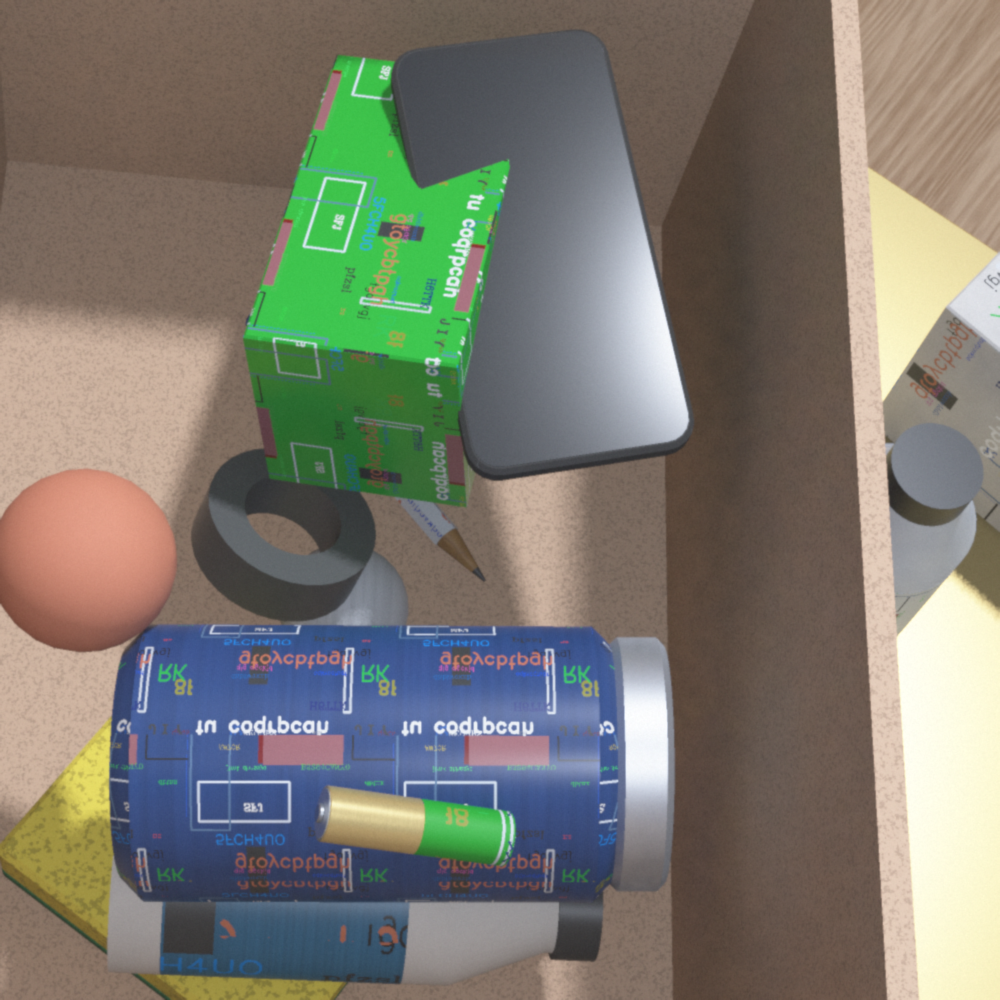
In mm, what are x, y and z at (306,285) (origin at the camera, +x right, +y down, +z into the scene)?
(-57, -63, 665)

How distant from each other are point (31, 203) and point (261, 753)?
1.009 ft

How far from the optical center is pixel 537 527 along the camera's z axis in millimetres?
793

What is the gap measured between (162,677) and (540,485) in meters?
0.23

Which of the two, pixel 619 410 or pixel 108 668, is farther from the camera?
pixel 108 668

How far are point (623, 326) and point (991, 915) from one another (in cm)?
24.7

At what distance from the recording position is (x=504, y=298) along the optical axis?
67.6 centimetres

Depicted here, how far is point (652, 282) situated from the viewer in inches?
26.87

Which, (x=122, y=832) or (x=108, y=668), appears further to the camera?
(x=108, y=668)

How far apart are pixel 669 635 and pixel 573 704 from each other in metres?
0.19

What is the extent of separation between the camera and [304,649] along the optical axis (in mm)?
606

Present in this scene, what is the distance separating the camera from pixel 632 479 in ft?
2.65

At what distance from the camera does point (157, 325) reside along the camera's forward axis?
2.638 feet

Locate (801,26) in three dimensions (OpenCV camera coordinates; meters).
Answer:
(0.089, -0.141, 0.667)

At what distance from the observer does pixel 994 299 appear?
763 millimetres

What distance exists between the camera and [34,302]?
2.626ft

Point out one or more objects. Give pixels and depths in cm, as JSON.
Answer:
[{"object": "jar", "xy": [392, 725], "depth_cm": 59.0}, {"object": "ball", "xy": [85, 560], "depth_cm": 58.9}]

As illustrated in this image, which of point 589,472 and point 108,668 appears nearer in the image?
point 108,668
